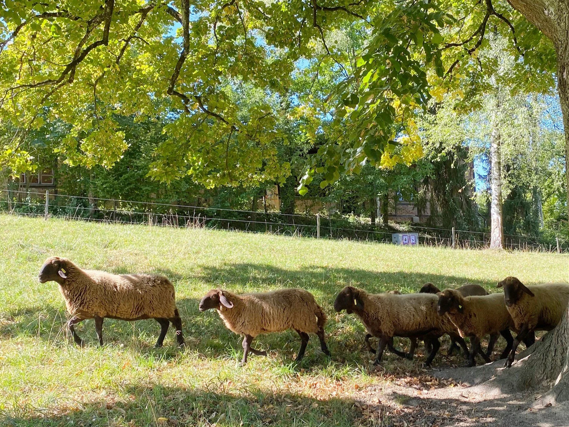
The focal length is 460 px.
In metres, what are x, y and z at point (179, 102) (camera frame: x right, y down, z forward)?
(-2.32, -2.45, 10.10)

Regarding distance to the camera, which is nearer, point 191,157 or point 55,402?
point 55,402

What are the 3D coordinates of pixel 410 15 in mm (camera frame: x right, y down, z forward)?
(1156, -1814, 4181)

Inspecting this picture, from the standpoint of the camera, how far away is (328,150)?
14.9ft

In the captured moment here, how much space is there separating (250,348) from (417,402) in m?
2.38

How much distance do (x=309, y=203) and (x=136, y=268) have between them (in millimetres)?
21395

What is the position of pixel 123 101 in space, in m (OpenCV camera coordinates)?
(-4.04, -2.81, 11.49)

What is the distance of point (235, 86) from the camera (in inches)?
1189

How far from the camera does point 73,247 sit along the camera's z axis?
1274 centimetres

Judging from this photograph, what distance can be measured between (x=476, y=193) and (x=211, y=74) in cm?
1988

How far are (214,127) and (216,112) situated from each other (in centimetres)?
48

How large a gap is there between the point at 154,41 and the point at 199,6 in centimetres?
255

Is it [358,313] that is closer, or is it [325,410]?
[325,410]

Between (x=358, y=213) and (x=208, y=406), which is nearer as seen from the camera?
(x=208, y=406)

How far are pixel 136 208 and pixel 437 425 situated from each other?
23.9 m

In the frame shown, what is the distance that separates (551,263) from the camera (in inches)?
707

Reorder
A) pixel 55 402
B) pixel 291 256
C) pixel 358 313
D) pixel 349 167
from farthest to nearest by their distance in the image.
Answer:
pixel 291 256 > pixel 358 313 > pixel 55 402 > pixel 349 167

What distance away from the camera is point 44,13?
7.69 metres

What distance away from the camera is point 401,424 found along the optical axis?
5.03 metres

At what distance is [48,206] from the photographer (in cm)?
2175

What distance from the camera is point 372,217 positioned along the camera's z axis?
30.0 metres

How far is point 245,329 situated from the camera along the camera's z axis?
21.7ft

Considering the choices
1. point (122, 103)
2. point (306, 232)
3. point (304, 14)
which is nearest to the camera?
point (304, 14)
